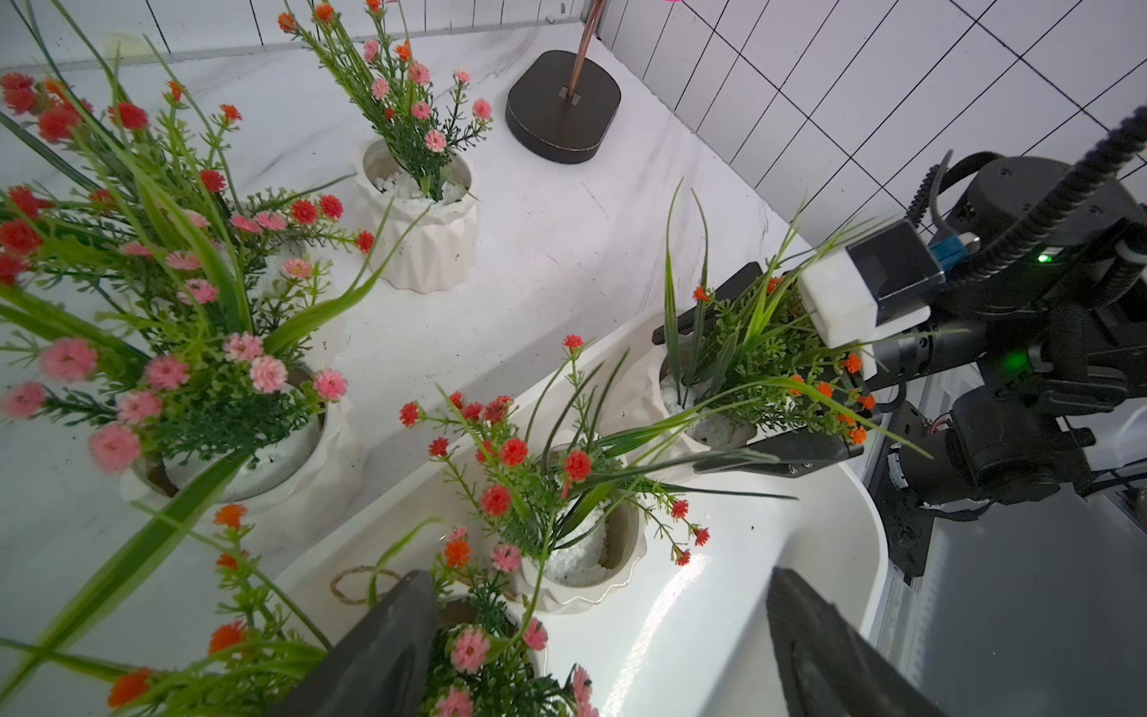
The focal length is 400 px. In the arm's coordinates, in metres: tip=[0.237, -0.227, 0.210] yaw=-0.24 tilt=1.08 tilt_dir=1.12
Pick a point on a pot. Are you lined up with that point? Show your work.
Pot: pixel (432, 262)
Where the gripper would land if lowered straight down: (538, 601)
Gap right in the picture ≈ -0.073 m
Gap up in the picture ≈ 0.216 m
Picture right, in the arm's axes = (cos(yaw), sin(yaw)) = (cos(-0.24), sin(-0.24)) = (0.971, -0.238)
Picture up, in the arm's axes = (-sin(yaw), cos(yaw)) = (0.238, 0.971)
Move = gap right × picture right + gap up × picture up = -0.073 × (0.971, -0.238) + 0.216 × (0.238, 0.971) = (-0.019, 0.227) m
New position = tip + move = (0.237, -0.227) + (-0.019, 0.227) = (0.218, 0.000) m
Distance to move = √((-0.019)² + 0.227²) = 0.228 m
Lined up (within 0.02 m)? 0.228 ≥ 0.02, so no
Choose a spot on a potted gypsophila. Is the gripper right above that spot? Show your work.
Potted gypsophila: pixel (412, 168)
Where the gripper would land if lowered straight down: (538, 601)
Gap right in the picture ≈ -0.093 m
Gap up in the picture ≈ 0.240 m
Picture right, in the arm's axes = (cos(yaw), sin(yaw)) = (cos(-0.24), sin(-0.24)) = (0.971, -0.238)
Picture up, in the arm's axes = (-sin(yaw), cos(yaw)) = (0.238, 0.971)
Move = gap right × picture right + gap up × picture up = -0.093 × (0.971, -0.238) + 0.240 × (0.238, 0.971) = (-0.033, 0.255) m
New position = tip + move = (0.237, -0.227) + (-0.033, 0.255) = (0.204, 0.028) m
Distance to move = √((-0.033)² + 0.255²) = 0.257 m
Lined up (within 0.02 m)? 0.257 ≥ 0.02, so no
